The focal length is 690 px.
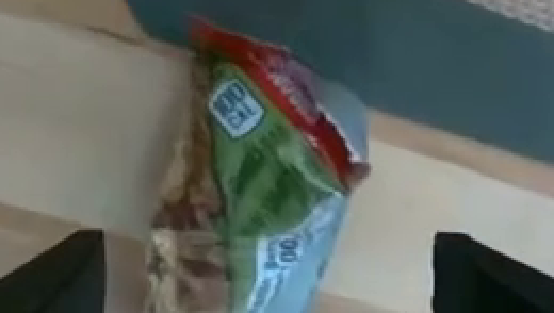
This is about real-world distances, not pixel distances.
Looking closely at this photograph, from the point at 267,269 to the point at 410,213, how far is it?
4.1cm

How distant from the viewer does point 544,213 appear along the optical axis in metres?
0.163

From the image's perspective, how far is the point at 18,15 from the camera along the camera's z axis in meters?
0.119

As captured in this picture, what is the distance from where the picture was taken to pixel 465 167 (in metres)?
0.152

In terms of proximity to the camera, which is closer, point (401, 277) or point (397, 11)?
point (397, 11)

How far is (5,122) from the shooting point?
0.132 metres

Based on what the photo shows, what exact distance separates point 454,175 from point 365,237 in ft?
0.081

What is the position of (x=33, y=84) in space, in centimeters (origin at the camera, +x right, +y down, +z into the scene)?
(-4.7, -1.4, 12.8)

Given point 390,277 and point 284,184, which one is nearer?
point 284,184

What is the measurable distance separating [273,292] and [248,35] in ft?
0.173

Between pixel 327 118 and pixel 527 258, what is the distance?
0.084 m

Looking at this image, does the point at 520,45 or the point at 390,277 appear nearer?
the point at 520,45

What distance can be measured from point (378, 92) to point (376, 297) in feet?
0.198

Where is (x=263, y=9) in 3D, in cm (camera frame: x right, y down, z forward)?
(-0.3, -2.6, 12.4)

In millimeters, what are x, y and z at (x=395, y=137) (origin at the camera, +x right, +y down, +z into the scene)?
(24, -4, 145)

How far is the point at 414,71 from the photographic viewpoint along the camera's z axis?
13.5 centimetres

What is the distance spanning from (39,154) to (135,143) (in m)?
0.020

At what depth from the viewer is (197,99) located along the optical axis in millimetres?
120

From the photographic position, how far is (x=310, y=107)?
111 mm

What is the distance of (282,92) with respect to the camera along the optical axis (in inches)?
4.38

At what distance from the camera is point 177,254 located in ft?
0.419
